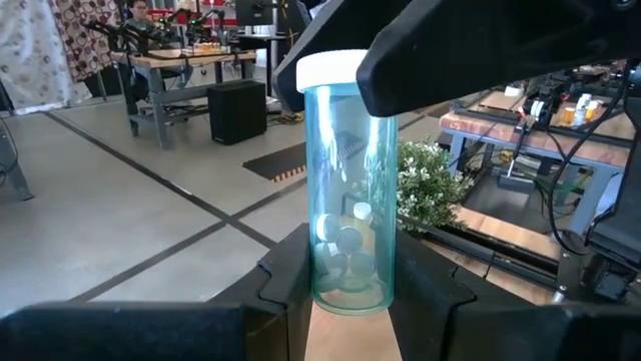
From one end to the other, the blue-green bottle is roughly 7 cm.
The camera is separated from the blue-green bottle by 8 cm.
